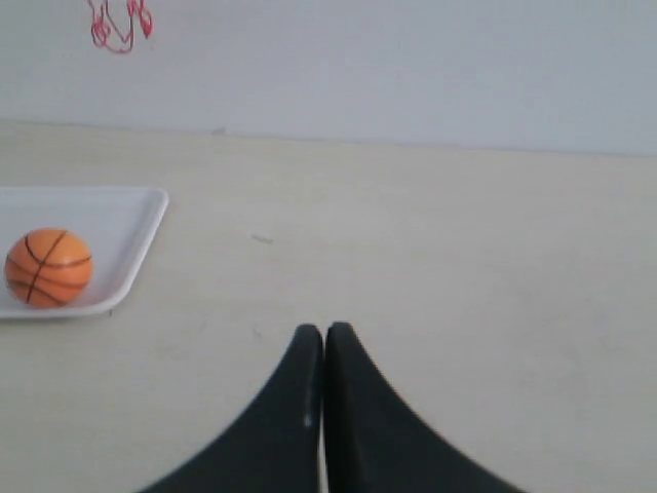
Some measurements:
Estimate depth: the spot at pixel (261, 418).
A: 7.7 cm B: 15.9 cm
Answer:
A
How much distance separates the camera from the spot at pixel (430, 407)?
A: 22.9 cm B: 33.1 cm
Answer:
B
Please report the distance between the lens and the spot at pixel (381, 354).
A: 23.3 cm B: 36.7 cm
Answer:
B
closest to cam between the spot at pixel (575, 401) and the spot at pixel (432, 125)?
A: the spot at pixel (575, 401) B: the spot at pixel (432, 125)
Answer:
A
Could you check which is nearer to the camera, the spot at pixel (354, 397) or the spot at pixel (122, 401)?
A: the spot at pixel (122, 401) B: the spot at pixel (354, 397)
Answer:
B
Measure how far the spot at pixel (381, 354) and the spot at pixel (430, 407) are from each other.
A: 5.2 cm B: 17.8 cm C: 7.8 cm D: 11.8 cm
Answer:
A
